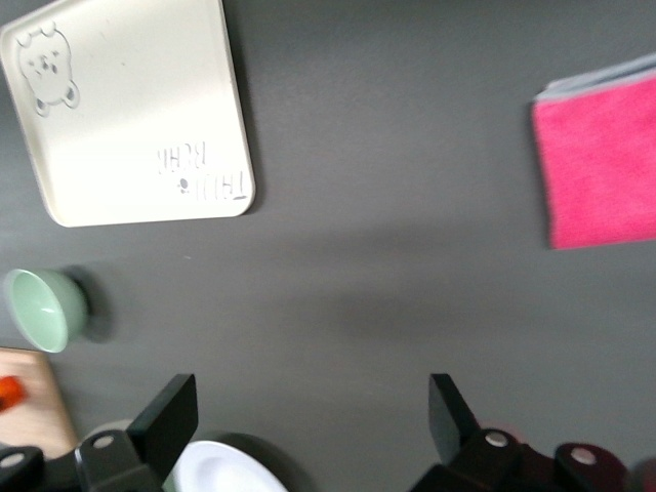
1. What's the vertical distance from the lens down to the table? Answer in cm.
34.8 cm.
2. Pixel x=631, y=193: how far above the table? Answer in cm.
1.7 cm.
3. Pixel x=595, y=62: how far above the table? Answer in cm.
0.0 cm.
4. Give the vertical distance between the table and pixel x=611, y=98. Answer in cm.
1.6 cm.
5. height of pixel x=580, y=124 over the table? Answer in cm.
1.6 cm.
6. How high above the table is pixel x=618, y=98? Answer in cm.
1.6 cm.
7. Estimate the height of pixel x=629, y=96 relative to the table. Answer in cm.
1.6 cm.
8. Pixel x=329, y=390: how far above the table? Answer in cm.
0.0 cm.
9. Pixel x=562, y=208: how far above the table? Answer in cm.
1.6 cm.
